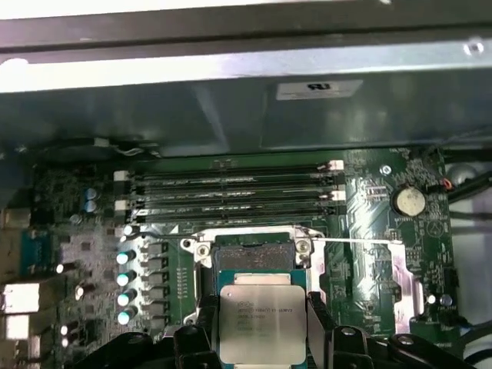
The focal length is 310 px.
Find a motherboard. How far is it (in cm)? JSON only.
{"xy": [147, 236], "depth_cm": 22.2}
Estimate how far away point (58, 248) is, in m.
0.223
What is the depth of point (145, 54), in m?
0.076
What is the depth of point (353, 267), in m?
0.218
